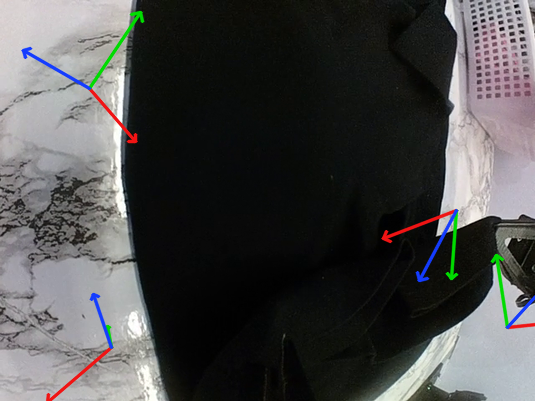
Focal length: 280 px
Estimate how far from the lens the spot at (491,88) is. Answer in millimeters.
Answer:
Around 260 mm.
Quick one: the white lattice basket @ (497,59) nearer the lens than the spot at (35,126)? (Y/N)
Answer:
N.
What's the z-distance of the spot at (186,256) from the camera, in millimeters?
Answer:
Around 112 mm.
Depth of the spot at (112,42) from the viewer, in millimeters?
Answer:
Around 81 mm.
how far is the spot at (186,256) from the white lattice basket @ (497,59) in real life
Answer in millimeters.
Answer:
Around 401 mm.
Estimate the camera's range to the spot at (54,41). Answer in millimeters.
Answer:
Around 68 mm.
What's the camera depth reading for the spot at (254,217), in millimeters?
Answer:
Around 127 mm.
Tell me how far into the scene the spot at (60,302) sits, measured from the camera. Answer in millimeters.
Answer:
Around 84 mm.
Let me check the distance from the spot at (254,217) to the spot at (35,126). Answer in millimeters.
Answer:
Around 98 mm.
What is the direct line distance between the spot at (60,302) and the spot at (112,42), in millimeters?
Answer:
Around 101 mm.
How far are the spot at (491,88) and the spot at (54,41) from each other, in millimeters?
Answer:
Around 411 mm.
